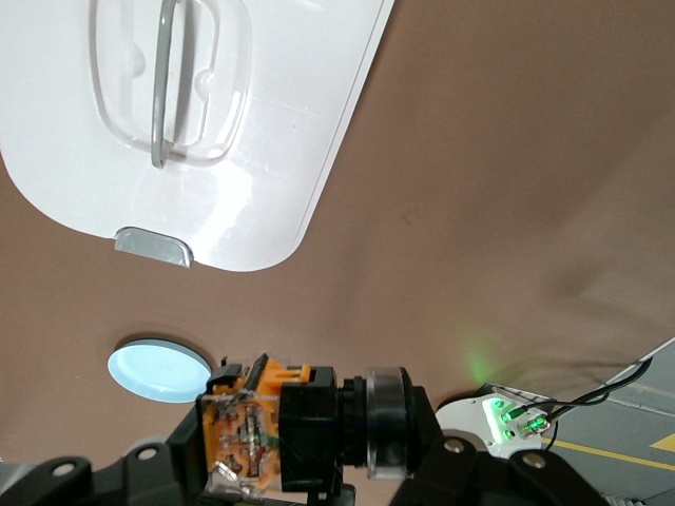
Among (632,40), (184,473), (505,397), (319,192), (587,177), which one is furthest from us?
(505,397)

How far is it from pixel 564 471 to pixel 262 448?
8.3 centimetres

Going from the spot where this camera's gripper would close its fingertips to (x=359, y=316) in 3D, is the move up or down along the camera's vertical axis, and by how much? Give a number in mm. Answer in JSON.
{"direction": "down", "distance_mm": 38}

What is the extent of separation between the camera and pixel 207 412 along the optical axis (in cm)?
13.0

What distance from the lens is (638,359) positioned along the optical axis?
0.698m

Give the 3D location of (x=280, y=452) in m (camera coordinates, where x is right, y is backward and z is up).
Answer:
(-0.018, -0.122, -0.060)

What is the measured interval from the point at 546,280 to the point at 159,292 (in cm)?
57.2

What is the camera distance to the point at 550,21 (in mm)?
371

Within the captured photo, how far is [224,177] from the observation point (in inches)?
12.11

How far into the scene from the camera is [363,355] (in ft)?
2.328

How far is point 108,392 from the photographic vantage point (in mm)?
811

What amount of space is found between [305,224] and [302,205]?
0.022m

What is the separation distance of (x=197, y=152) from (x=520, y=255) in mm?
439

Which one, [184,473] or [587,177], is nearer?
[184,473]

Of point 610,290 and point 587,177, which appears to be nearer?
point 587,177

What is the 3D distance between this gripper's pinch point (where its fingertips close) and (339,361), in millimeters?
572

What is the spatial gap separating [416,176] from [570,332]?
1.313ft

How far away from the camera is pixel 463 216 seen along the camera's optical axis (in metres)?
0.513

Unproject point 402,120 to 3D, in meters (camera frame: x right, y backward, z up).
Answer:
(0.067, -0.435, 0.143)

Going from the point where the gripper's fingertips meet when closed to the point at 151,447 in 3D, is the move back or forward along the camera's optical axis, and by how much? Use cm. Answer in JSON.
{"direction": "back", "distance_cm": 5.3}

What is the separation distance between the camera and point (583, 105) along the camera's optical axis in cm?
42.0

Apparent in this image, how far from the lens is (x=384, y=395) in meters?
0.128

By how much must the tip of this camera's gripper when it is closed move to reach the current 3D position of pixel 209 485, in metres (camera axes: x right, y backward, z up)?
(-0.030, 0.039, -0.012)

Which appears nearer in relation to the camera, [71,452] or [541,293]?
[541,293]

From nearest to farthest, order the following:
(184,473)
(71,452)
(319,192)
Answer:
1. (184,473)
2. (319,192)
3. (71,452)

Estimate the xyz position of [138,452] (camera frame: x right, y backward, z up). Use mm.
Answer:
(-54, -109, -53)

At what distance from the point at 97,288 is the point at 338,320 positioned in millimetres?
370
